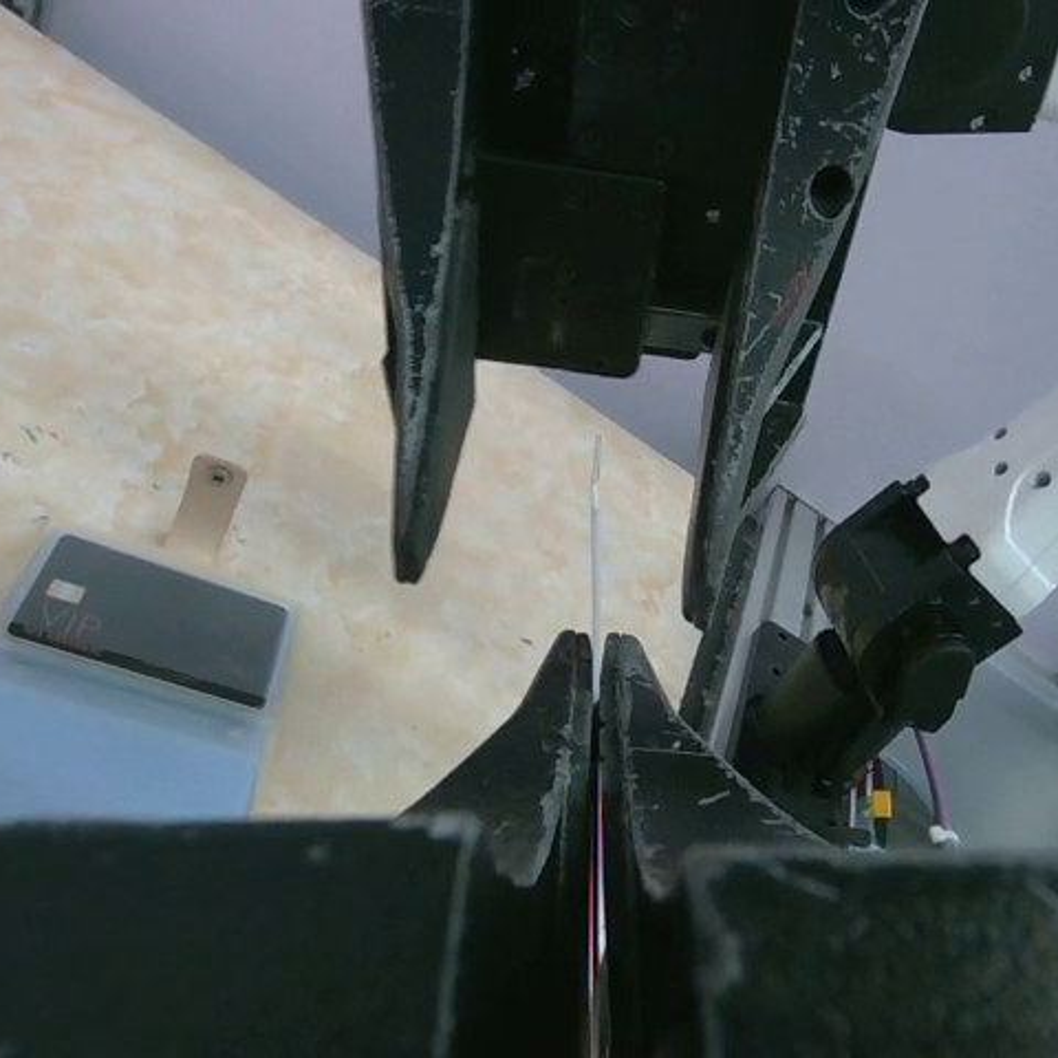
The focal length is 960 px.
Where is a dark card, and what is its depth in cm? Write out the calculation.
Pixel: (144, 618)
Endpoints: (34, 583), (276, 657)
Span in the image = sqrt((276 - 34)^2 + (657 - 583)^2) = 253 px
True span: about 8.6 cm
Depth = focal length * true span / span in the image = 960 * 8.6 / 253 = 32.6 cm
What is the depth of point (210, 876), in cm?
3.3
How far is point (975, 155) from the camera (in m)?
0.646
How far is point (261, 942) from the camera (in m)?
0.031
